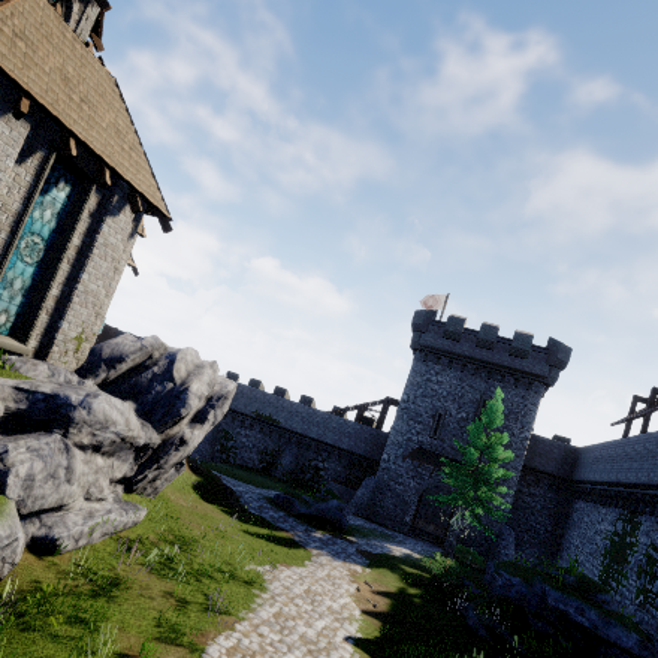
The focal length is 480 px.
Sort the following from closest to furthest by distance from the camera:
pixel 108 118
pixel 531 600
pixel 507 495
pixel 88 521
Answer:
1. pixel 88 521
2. pixel 108 118
3. pixel 531 600
4. pixel 507 495

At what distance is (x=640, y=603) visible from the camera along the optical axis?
62.4ft

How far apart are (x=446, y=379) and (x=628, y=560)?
18.0 m

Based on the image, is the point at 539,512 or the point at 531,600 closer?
the point at 531,600

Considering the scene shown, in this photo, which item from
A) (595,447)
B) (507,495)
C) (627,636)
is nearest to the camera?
(627,636)

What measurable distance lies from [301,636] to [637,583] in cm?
1657

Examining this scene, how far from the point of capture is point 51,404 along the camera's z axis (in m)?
10.8

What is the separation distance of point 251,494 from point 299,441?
16550 mm

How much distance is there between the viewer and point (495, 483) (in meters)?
34.5

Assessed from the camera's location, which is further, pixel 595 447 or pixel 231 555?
pixel 595 447

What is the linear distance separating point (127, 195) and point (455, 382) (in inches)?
1142

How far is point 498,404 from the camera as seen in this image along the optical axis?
28.3m

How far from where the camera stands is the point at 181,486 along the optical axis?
21.1 metres

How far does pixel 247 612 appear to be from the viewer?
1187cm

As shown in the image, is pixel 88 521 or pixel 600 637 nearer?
pixel 88 521

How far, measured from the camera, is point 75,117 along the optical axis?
1238cm

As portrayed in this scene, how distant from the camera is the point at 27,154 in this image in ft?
38.2

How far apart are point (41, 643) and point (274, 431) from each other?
119ft

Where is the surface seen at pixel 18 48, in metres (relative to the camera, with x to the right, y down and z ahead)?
(-6.87, -6.13, 11.08)

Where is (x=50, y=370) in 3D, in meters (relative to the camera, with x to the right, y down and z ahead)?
(-7.24, 1.12, 12.28)

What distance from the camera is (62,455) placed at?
1025 cm

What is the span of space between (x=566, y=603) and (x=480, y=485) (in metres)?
10.2

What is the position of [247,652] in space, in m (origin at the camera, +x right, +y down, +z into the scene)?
(-1.80, 7.16, 9.93)
